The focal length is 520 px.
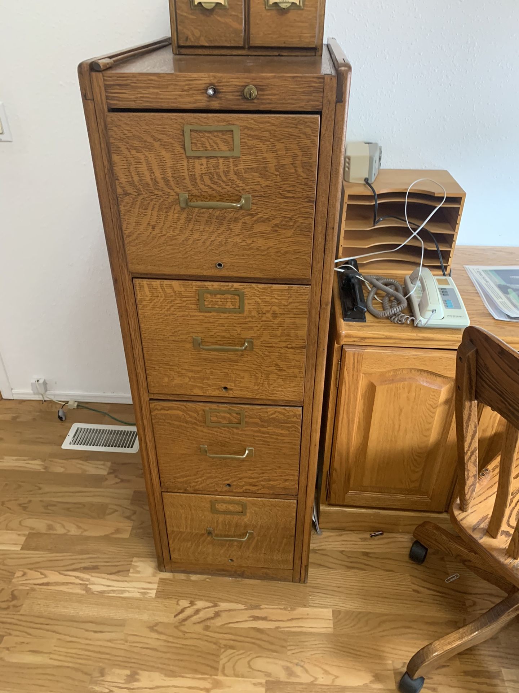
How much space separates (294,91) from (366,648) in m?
1.30

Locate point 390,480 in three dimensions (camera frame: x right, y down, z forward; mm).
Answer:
(376, 384, 1480)

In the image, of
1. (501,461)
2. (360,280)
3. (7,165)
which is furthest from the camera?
(7,165)

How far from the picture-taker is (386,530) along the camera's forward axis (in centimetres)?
160

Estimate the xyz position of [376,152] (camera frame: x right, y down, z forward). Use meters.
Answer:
(0.32, -0.52, 1.39)

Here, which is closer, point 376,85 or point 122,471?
point 376,85

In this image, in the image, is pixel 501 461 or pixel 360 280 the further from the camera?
pixel 360 280

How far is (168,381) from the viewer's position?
1145 mm

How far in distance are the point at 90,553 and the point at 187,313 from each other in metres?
0.92

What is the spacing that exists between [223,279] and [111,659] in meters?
1.01

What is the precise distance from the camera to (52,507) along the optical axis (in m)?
1.69

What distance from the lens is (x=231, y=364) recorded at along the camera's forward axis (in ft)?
3.63

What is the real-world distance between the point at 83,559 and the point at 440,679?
102 cm

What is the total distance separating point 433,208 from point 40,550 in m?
1.54

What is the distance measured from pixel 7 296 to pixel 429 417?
150cm

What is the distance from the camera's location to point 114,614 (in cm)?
140

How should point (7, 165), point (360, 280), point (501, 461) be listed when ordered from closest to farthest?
point (501, 461), point (360, 280), point (7, 165)

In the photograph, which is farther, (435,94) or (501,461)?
(435,94)

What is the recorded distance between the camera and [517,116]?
1.45 metres

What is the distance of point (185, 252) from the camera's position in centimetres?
99

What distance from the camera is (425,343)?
1.23m

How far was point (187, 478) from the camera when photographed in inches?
50.9

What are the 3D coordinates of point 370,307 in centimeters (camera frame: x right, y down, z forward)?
(28, -10, 129)
